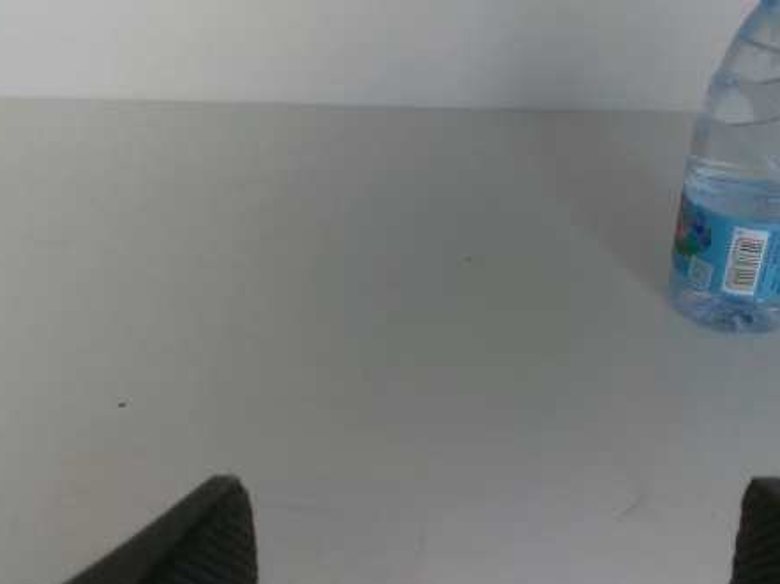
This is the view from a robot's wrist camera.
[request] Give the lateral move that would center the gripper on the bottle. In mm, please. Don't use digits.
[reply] One hundred twenty millimetres to the right
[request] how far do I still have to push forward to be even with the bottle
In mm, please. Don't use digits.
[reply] Two hundred thirty-three millimetres
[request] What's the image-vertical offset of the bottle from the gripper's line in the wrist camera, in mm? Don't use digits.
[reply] Thirteen millimetres up
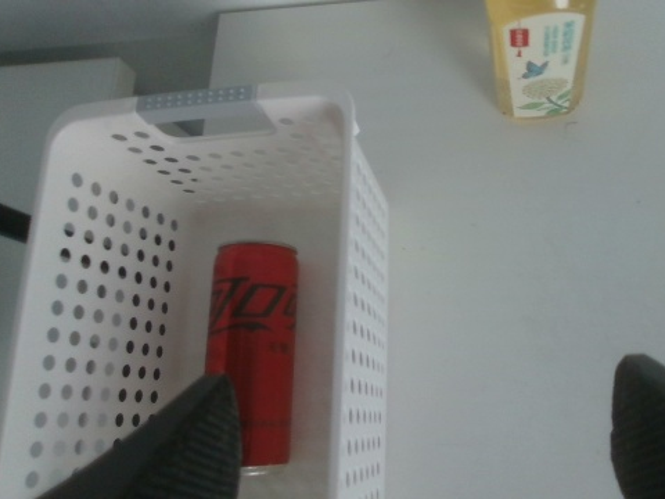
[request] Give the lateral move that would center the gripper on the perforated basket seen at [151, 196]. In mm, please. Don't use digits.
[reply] One hundred eighty-one millimetres to the left
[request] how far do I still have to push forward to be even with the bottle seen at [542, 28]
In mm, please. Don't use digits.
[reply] Two hundred fifty millimetres
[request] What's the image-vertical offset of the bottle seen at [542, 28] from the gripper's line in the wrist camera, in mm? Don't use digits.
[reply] Sixty-two millimetres up
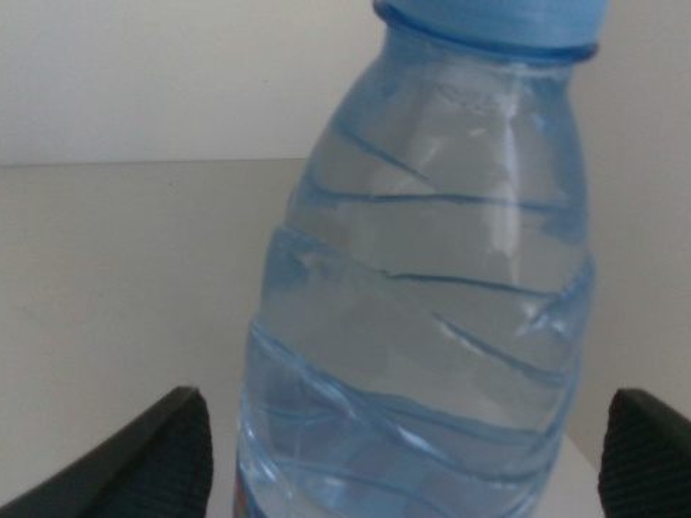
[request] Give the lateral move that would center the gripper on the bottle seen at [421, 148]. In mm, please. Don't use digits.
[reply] Twenty millimetres to the right
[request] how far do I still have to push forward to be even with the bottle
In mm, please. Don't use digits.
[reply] Two hundred ninety-one millimetres
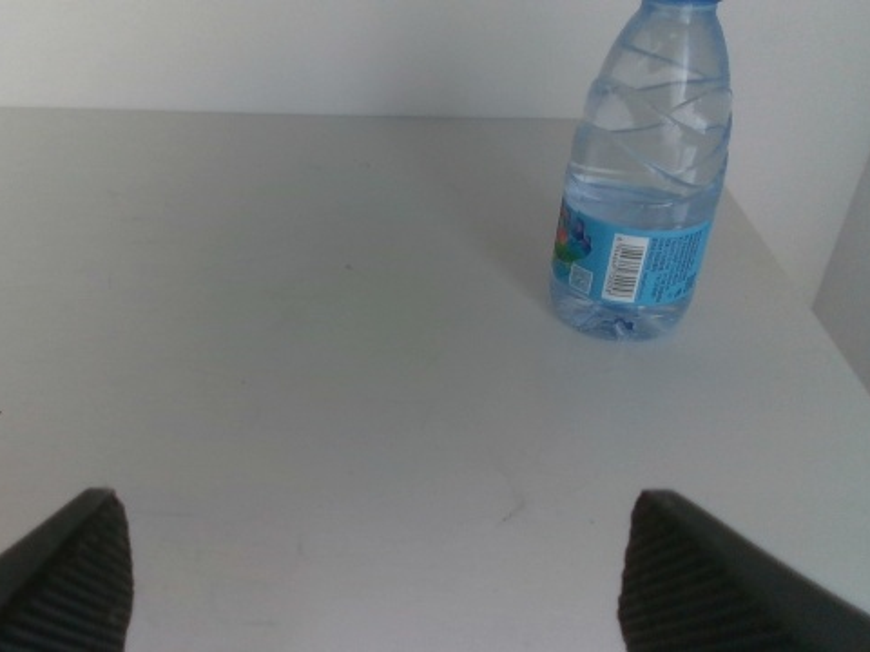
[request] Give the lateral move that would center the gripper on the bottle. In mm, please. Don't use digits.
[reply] One hundred seventeen millimetres to the right
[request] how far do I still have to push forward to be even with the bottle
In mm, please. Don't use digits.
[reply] Two hundred thirty-five millimetres
